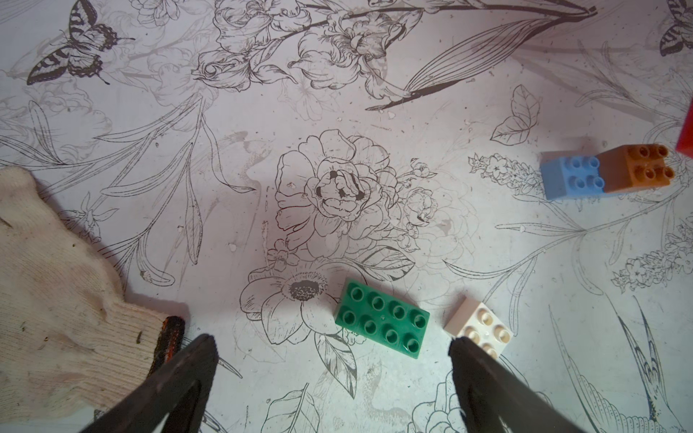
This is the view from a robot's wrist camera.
Suppose a bug flipped the camera feed horizontally. Would the green brick seen at (374, 314) then show up to the left or right of the blue brick seen at (571, 178)?
Answer:
right
From the wrist camera's view, on which side of the gripper, right or left, could another object sit without sharing the blue brick seen at (571, 178)'s side?
Answer:
left
